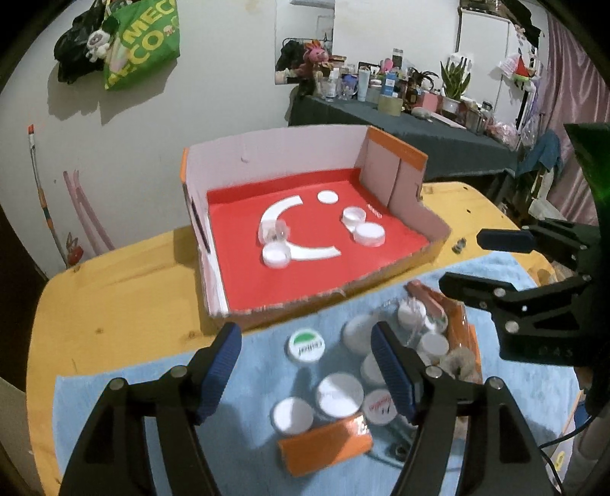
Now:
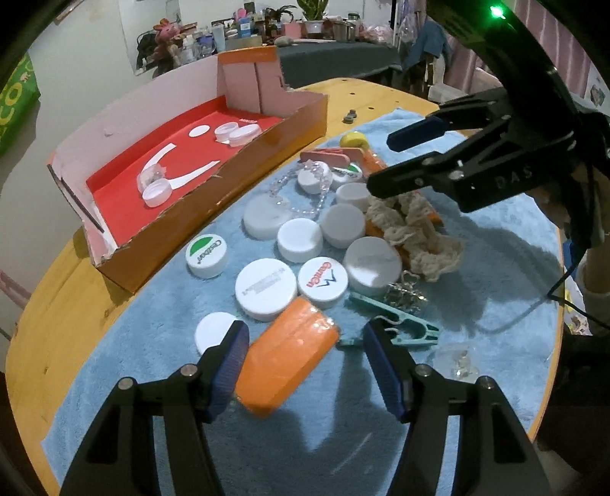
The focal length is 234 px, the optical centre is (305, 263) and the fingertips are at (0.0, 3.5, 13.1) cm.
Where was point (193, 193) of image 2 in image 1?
[316, 297]
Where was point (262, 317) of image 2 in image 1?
[328, 416]
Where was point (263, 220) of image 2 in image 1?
[359, 339]
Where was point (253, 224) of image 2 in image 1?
[350, 339]
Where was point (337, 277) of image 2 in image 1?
[390, 410]
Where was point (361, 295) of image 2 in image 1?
[399, 428]
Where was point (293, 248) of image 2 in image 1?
[372, 376]
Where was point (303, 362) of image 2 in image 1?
[337, 449]
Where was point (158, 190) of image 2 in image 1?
[278, 253]
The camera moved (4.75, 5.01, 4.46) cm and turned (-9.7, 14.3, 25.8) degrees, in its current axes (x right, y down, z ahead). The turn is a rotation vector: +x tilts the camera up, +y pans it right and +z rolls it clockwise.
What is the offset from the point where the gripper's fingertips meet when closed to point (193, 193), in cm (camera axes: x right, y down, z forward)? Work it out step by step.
In image 1: (316, 297)
Lens distortion: too large to triangulate
Depth by eye ≈ 14.8 cm
Right of the camera ≈ -8.0 cm
Down from the camera ≈ -5.0 cm
Offset = (right, down, depth) - fingertips = (-8.0, -5.0, 14.8) - (0.0, 3.5, 13.1) = (-8.0, -8.5, 1.7) cm
Between the fingers? no
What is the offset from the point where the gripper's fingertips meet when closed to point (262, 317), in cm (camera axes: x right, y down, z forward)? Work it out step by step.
In image 1: (328, 416)
Lens distortion: too large to triangulate
Depth by eye ≈ 13.5 cm
Right of the camera = (x - centre x) · depth / focal length = (262 - 305) · 13.5 / 234 = -2.5 cm
Down from the camera = (y - centre y) · depth / focal length = (317 - 263) · 13.5 / 234 = 3.1 cm
Offset = (right, down, depth) - fingertips = (-2.5, 3.1, 13.5) - (0.0, 3.5, 13.1) = (-2.5, -0.4, 0.4) cm
Between the fingers? maybe
